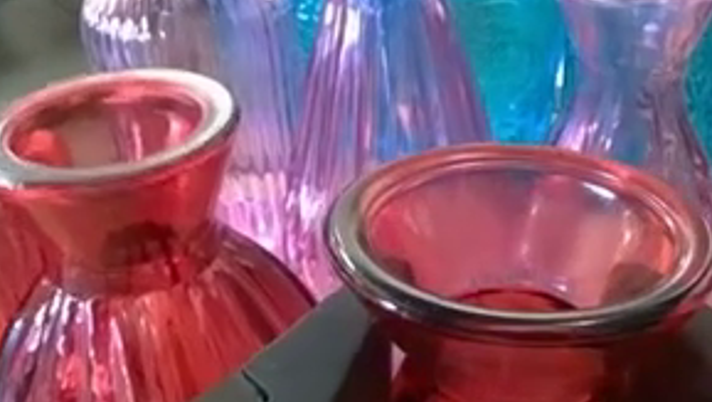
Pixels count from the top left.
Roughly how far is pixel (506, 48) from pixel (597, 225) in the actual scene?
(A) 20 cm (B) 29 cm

(A)

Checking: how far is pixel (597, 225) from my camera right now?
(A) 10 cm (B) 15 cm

(A)

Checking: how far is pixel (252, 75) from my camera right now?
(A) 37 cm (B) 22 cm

(B)

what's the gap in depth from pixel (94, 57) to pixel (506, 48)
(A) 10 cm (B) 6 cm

(B)

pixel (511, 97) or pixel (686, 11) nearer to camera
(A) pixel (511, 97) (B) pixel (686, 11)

(B)

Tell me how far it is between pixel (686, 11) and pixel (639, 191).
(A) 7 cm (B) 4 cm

(A)

